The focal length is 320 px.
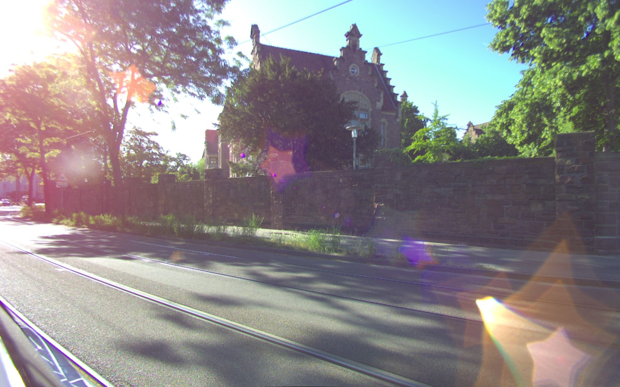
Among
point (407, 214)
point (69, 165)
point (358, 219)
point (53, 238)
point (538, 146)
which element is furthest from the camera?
point (69, 165)

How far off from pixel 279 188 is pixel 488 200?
24.8 feet

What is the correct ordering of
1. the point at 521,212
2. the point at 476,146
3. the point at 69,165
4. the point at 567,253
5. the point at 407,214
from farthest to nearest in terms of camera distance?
the point at 476,146 > the point at 69,165 > the point at 407,214 > the point at 521,212 > the point at 567,253

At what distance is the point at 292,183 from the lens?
13.0 m

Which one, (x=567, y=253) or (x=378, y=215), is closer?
(x=567, y=253)

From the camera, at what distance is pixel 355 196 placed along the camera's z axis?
36.7ft

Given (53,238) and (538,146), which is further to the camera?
(538,146)

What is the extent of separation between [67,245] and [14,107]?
15.3 metres

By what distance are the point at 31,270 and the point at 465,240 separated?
412 inches

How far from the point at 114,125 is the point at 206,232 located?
7.54 m

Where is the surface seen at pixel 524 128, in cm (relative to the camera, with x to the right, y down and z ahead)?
(992, -283, 1459)

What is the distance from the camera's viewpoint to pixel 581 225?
7397 millimetres

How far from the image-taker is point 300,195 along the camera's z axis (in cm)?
1278

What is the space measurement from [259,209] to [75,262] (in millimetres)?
7336

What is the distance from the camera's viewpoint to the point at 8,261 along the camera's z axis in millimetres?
7821

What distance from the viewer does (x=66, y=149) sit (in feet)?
121

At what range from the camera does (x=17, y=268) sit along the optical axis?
6.99m

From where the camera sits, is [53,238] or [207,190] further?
[207,190]

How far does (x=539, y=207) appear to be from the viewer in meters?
7.99

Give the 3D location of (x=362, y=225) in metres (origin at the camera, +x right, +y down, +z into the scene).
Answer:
(1.95, 1.10, 10.98)

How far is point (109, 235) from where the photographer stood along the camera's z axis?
13839mm

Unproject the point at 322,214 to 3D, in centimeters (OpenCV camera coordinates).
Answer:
(65, 81, 1201)

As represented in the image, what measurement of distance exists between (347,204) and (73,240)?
10.4 m
